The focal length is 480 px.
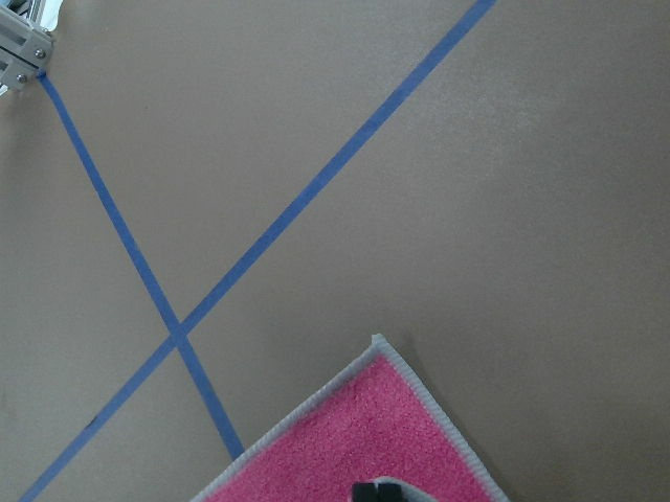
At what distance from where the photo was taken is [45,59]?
50.2 centimetres

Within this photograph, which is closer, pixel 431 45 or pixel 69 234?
pixel 431 45

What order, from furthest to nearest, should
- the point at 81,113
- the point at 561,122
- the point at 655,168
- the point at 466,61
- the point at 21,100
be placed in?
the point at 21,100, the point at 81,113, the point at 466,61, the point at 561,122, the point at 655,168

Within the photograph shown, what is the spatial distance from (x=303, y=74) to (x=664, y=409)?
27.2 cm

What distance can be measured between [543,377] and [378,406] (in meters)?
0.08

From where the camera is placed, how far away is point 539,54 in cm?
24.8

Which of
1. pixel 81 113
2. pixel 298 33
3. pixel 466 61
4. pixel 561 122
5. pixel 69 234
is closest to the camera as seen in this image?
pixel 561 122

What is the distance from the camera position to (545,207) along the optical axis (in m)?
0.23

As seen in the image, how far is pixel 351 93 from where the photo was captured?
30.1cm

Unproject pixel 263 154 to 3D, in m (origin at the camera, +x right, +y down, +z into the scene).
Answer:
(-0.048, -0.064, 0.325)

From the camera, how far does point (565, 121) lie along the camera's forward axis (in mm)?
233

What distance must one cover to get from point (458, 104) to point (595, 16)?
7.6 centimetres

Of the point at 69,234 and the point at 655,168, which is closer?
the point at 655,168

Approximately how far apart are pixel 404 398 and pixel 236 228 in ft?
0.52

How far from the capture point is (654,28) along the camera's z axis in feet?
0.73

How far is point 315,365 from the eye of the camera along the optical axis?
26.4 centimetres

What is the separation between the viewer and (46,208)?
0.44 m

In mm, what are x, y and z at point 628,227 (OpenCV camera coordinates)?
(127, -9, 208)

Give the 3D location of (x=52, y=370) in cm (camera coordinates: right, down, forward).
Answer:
(-22.1, 9.5, 37.7)

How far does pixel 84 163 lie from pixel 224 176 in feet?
0.57

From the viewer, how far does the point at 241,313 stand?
29.9cm

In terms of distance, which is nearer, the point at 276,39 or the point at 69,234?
the point at 276,39

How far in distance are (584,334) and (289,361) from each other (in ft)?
0.49
